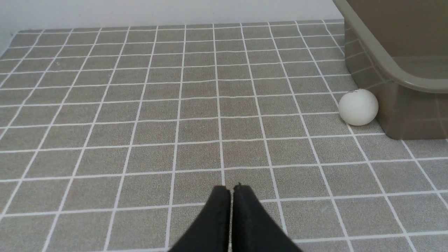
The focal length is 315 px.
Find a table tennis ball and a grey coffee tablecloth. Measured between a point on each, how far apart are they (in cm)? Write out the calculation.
Table tennis ball: pixel (358, 107), depth ≈ 35.0 cm
Grey coffee tablecloth: pixel (196, 105), depth ≈ 38.6 cm
Difference in the image plane ≈ 18.2 cm
Depth difference = 38.6 - 35.0 = 3.6 cm
Total distance = sqrt(difference in the image plane^2 + depth difference^2) = sqrt(18.2^2 + 3.6^2) = 18.6 cm
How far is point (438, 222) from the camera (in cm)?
27.8
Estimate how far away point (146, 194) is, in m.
0.294
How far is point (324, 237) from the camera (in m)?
0.262
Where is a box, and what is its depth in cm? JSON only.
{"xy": [385, 66], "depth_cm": 29.5}
